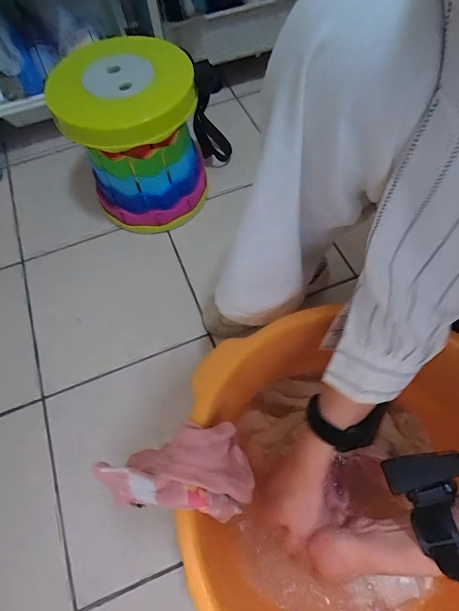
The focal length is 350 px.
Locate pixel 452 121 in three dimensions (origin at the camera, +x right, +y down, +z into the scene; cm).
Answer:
(12.9, -10.7, 20.1)

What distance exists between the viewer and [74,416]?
1.894 ft

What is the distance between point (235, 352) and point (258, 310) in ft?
0.217

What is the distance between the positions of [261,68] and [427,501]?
103.4 centimetres

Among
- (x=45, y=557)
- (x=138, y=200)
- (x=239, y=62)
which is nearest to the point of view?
(x=45, y=557)

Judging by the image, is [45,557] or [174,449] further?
[45,557]

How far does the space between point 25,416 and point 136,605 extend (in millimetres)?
333

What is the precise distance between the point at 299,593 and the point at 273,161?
473 millimetres

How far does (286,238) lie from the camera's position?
329 mm

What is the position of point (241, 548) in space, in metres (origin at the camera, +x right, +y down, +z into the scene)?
(0.015, 0.301, 0.433)

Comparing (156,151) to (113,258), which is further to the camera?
(113,258)

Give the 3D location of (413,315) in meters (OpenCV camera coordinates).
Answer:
(0.152, 0.009, 0.288)

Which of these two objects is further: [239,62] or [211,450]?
[239,62]

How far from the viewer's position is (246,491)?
1.249 ft

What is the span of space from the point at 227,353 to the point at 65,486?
366 millimetres

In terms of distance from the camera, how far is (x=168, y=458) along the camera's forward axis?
32.2 centimetres

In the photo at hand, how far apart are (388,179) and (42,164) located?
0.936m

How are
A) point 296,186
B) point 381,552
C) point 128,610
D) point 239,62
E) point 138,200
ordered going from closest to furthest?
point 296,186 → point 381,552 → point 128,610 → point 138,200 → point 239,62

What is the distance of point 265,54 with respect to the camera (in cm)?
91.5

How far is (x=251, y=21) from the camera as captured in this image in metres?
0.812

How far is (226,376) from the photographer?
351 mm

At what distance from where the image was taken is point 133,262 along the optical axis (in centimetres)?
70.9

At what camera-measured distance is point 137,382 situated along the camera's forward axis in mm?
608
